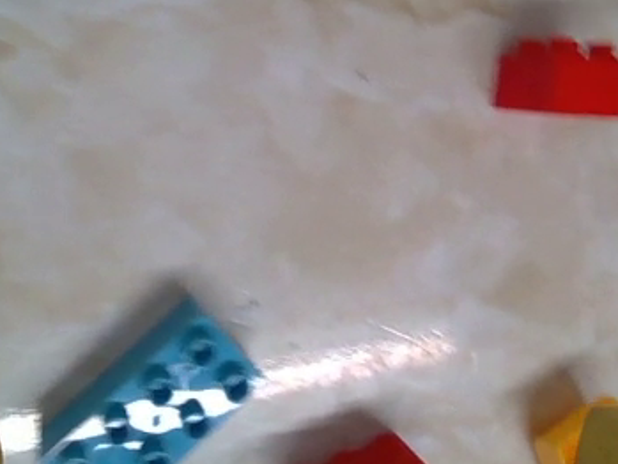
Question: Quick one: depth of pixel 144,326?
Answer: About 22.1 cm.

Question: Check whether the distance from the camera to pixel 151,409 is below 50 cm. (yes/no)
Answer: Yes.

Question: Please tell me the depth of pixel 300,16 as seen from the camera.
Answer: About 21.6 cm.

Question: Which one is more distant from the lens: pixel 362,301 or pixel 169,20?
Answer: Pixel 362,301.

